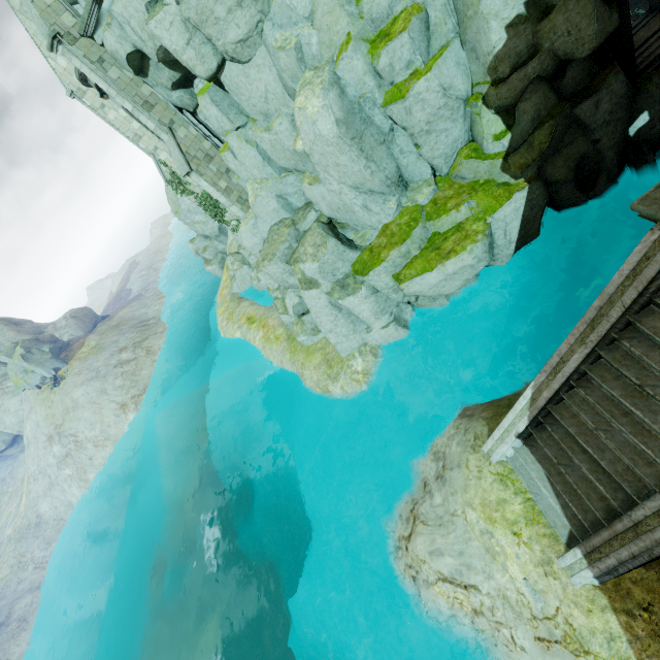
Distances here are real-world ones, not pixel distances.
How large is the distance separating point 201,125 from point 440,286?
15.0 meters

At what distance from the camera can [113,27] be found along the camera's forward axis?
12891 mm

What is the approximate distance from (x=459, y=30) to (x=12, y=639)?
45659mm

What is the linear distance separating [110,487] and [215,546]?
1610cm

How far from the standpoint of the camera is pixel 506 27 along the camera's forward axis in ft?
28.5

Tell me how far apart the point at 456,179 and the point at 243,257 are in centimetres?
1937

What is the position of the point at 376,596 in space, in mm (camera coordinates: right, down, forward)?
(1471, 8356, 10344)

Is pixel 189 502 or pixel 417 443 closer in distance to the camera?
pixel 417 443

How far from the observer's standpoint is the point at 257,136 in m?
14.6

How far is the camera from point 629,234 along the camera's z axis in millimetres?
10492

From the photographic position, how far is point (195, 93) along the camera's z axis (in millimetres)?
16141

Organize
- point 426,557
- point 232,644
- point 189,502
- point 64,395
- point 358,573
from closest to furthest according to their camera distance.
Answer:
point 426,557
point 358,573
point 232,644
point 189,502
point 64,395

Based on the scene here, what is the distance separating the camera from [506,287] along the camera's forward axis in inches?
494

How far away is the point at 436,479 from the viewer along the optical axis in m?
9.85

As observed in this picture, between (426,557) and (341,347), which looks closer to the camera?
(426,557)

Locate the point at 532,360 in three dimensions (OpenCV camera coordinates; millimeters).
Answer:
(6409, 962, 10438)

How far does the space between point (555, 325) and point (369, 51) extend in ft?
34.2

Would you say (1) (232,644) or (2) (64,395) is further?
(2) (64,395)

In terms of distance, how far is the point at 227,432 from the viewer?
23.3m

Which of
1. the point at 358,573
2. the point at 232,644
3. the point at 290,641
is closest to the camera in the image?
the point at 358,573

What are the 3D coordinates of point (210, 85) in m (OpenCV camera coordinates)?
(-5.25, -10.79, 14.54)

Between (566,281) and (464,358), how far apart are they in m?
4.19

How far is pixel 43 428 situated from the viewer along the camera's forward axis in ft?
113
